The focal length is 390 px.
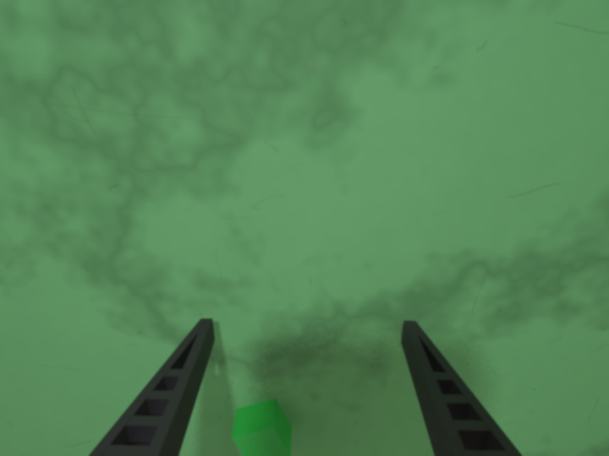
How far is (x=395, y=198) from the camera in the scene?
138mm

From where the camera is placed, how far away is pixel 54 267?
151mm

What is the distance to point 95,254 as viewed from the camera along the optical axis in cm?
14.8

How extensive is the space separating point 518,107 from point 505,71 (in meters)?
0.01

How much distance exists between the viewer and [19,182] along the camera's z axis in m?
0.14

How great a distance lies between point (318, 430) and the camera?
18.8 centimetres

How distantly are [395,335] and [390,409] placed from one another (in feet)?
0.14

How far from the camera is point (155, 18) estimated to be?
0.375 ft

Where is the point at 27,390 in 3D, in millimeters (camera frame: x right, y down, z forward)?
(-126, 74, 179)

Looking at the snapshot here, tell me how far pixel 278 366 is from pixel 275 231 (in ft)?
0.21

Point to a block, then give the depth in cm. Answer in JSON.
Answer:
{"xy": [262, 430], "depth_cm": 16.7}

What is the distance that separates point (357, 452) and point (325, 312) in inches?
3.45

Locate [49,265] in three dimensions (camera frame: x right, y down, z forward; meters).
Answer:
(-0.098, 0.014, 0.150)

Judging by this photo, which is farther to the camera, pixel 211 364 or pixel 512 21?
pixel 211 364

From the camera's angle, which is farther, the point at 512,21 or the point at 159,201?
the point at 159,201

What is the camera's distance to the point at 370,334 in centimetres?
16.3

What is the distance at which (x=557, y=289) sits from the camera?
0.15 meters

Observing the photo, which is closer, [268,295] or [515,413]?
[268,295]
